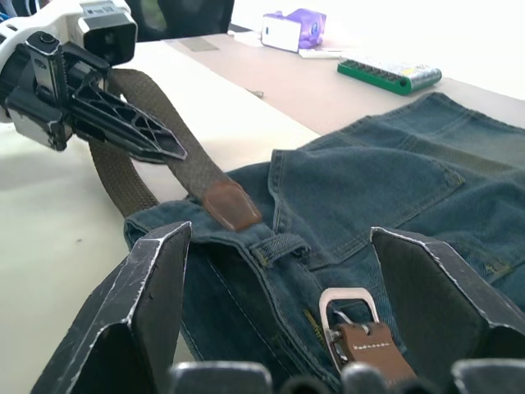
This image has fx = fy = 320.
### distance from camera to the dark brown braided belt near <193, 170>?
Roughly 22.0 cm

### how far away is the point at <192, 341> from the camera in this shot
Roughly 16.3 cm

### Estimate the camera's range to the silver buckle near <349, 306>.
Roughly 16.7 cm

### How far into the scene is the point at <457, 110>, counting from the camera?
Roughly 45.4 cm

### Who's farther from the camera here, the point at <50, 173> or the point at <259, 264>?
The point at <50, 173>

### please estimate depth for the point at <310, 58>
Roughly 65.0 cm

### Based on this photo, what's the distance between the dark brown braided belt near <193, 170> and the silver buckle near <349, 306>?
Roughly 12.9 cm

